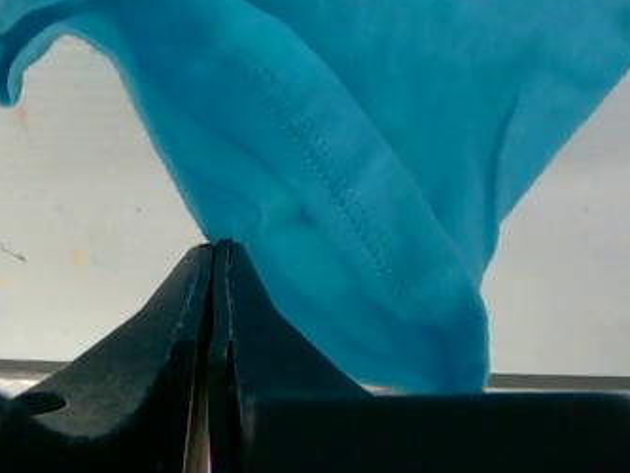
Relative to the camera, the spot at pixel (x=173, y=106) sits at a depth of 206 mm.
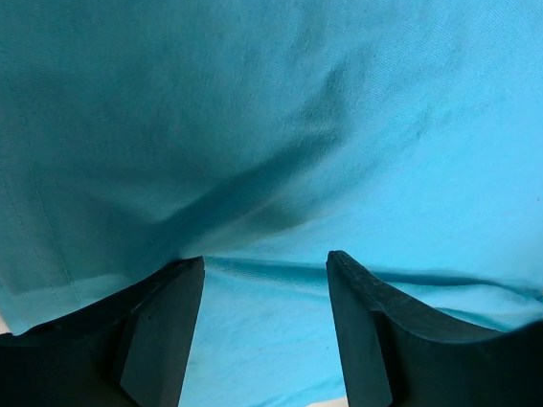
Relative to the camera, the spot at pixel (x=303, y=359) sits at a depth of 266 mm.
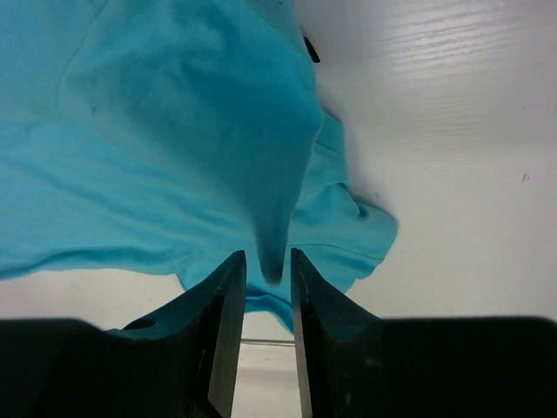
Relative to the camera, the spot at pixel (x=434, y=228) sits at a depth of 257 mm.
